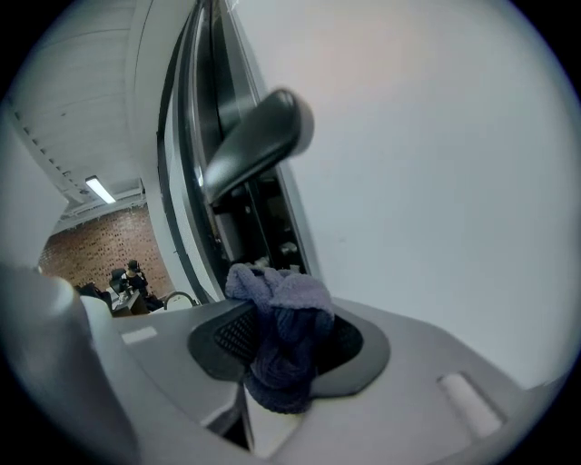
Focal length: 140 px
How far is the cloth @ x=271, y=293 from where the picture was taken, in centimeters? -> 9
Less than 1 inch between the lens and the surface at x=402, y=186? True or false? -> false
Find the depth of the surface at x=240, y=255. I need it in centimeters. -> 17
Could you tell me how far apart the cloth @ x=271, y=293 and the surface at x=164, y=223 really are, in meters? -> 2.64
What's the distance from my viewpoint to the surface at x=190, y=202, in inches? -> 6
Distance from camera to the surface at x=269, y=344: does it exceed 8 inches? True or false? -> false
